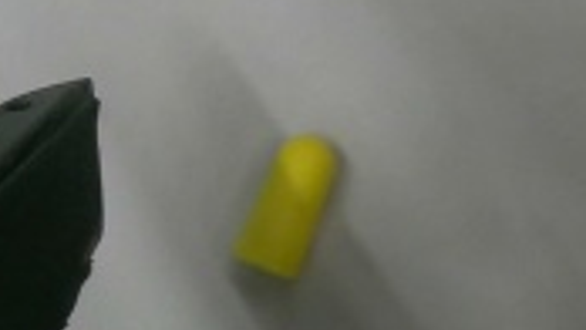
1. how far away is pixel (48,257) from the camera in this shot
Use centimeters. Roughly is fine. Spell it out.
Eight centimetres
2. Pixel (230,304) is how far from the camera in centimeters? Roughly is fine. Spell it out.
Fourteen centimetres
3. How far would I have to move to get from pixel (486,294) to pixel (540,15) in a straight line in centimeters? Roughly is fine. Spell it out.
Five centimetres
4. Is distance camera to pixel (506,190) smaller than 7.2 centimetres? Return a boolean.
False
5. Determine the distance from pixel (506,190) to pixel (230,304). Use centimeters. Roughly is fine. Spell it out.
Five centimetres
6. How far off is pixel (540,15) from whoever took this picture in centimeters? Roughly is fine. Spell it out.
Fourteen centimetres
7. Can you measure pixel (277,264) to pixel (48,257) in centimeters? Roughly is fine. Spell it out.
Five centimetres
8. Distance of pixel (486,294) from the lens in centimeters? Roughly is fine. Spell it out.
Thirteen centimetres
